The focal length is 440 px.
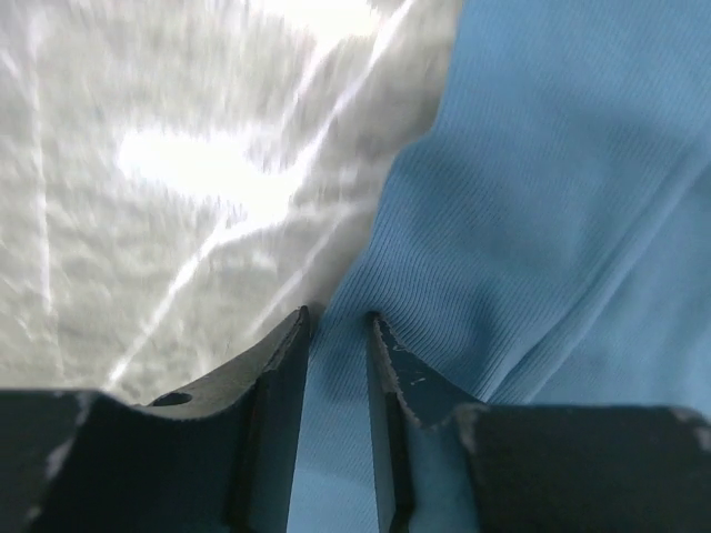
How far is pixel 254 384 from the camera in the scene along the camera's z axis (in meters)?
0.084

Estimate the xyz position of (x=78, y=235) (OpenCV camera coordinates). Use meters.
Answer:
(-0.092, -0.011, 0.144)

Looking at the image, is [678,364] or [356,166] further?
[678,364]

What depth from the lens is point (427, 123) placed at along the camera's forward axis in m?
0.128

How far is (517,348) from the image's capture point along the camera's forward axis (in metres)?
0.156

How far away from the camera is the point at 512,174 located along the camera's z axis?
0.135 m

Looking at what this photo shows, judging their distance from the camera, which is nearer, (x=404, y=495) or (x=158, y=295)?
(x=404, y=495)

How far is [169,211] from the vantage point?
14.0 cm

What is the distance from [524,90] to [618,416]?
116mm

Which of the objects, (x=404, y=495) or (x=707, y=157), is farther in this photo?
(x=707, y=157)

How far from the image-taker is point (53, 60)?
4.84 inches

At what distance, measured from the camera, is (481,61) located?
0.121 meters

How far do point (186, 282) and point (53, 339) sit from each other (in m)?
0.059

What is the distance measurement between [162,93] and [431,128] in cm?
7.9

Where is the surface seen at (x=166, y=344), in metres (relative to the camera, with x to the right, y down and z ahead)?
(-0.069, 0.028, 0.160)

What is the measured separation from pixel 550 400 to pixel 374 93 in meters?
0.132

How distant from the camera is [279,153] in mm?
132
